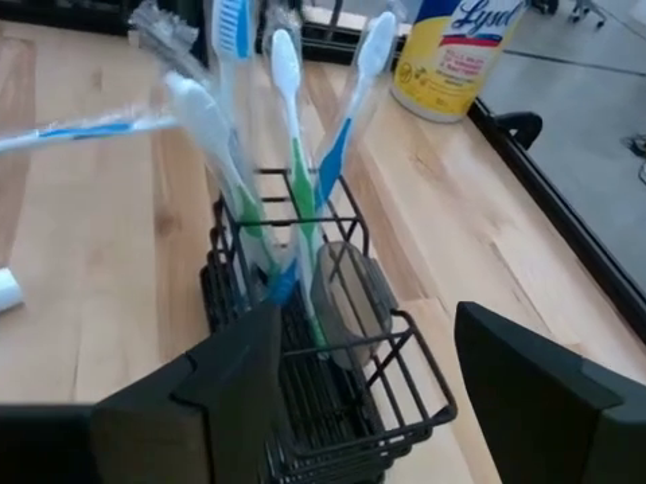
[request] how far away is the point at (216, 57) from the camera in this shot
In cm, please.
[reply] 20.1 cm
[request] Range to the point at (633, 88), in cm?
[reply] 377.7 cm
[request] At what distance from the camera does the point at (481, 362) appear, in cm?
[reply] 8.9 cm
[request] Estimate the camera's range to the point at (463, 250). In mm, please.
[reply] 403 mm
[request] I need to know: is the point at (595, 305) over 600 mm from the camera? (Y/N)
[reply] N
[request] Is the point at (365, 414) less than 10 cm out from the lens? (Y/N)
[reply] N
